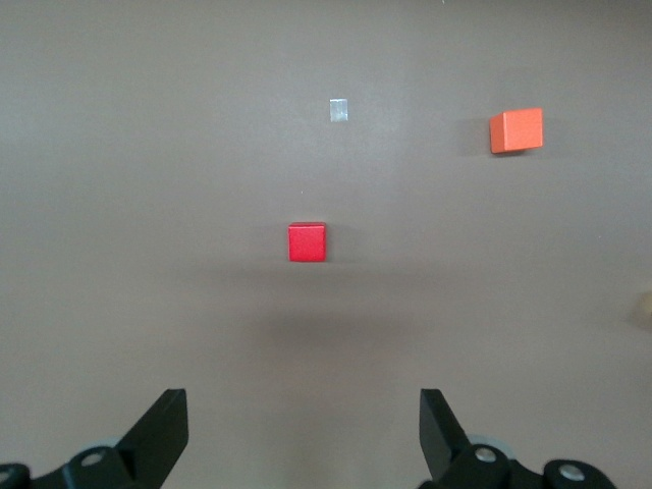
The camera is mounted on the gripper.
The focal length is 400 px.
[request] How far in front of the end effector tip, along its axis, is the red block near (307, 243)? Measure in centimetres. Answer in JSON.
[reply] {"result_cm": 37.6}
